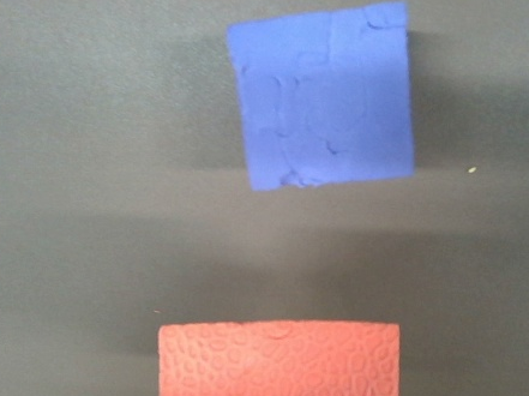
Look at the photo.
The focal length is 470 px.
### Width of the purple-blue cube @ (x=322, y=95) please. Reply in plain English.
A grasp on the purple-blue cube @ (x=322, y=95) requires a jaw opening of about 6.1 centimeters.

### Seen from the camera, which is farther off, the orange block @ (x=278, y=394) or the purple-blue cube @ (x=322, y=95)? Reply in plain English.
Comparing how far the orange block @ (x=278, y=394) and the purple-blue cube @ (x=322, y=95) are from the camera, the farther is the purple-blue cube.

